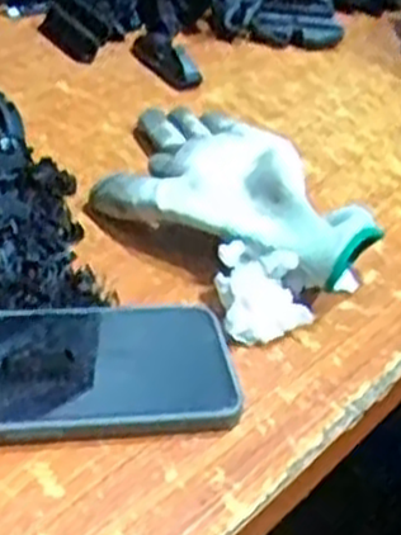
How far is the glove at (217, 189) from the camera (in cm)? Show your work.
Opposite edges: (94, 185), (355, 289)
Actual span ≈ 16.3 cm
Span in pixels = √((355 − 94)² + (289 − 185)²) = 281 px
Focal length ≈ 970 px
Depth = focal length × actual span ÷ span in pixels = 970 × 16.3 ÷ 281 = 56.3 cm
